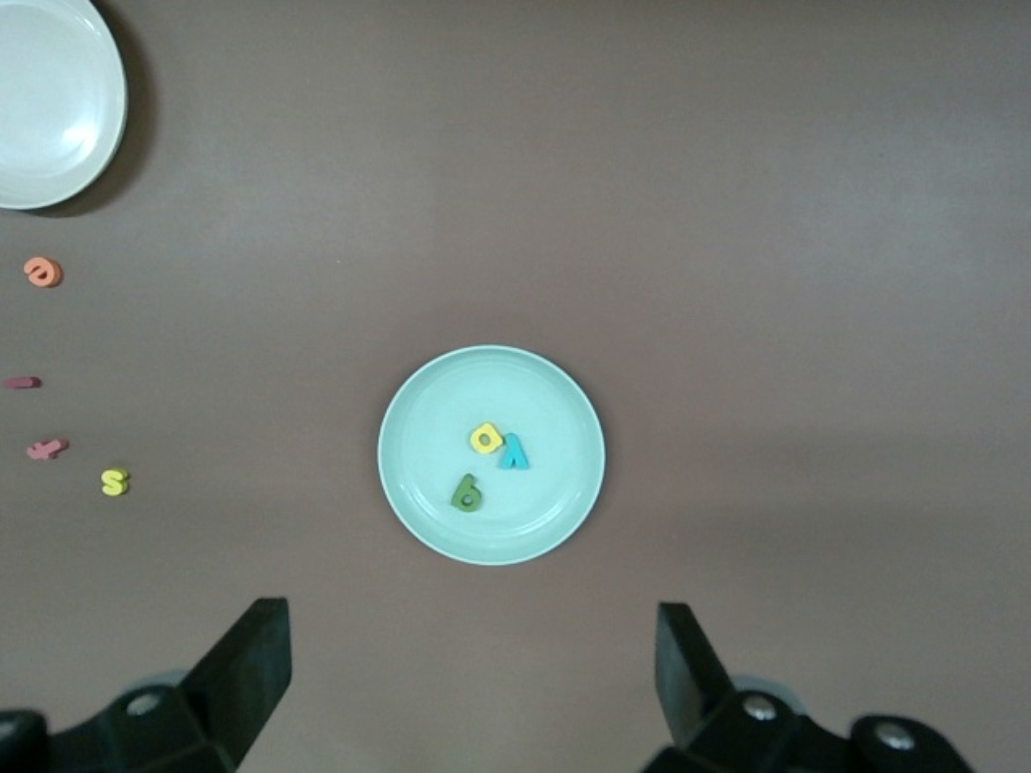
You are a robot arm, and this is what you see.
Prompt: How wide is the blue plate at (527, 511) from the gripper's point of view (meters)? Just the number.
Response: 0.20

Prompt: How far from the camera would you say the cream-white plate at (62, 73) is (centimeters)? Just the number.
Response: 52

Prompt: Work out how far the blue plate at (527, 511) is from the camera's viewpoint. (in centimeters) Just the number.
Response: 57

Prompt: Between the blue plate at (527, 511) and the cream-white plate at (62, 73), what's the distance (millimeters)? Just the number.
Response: 546

